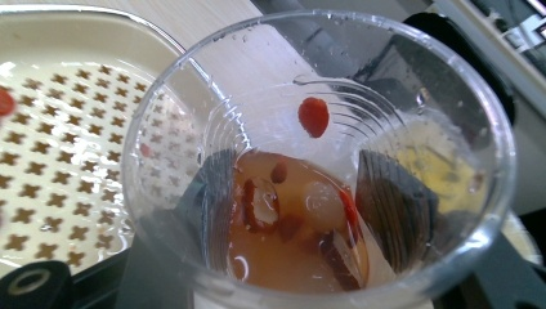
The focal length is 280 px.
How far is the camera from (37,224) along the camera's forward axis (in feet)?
0.398

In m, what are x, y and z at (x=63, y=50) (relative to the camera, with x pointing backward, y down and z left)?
(-0.160, -0.059, 0.120)

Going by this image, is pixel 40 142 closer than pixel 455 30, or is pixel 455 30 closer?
pixel 40 142

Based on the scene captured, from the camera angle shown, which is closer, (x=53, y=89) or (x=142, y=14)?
(x=53, y=89)

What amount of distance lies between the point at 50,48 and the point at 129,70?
40 mm

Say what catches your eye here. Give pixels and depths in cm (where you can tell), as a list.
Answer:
- perforated strainer plate [58,160]: 13.7 cm
- red berry [313,116]

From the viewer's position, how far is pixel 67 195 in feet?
0.433

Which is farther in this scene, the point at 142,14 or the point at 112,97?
the point at 142,14

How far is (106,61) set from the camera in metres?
0.175

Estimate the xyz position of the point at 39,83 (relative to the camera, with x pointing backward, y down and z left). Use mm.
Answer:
(-150, -38, 126)

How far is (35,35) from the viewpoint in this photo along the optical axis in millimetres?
146

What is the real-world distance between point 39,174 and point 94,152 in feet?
0.082

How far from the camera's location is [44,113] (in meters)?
0.144

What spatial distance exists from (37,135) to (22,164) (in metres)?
0.016

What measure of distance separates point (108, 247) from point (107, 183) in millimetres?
32

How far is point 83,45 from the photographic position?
165 mm

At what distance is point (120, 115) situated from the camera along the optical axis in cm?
16.4

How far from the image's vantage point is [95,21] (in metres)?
0.161
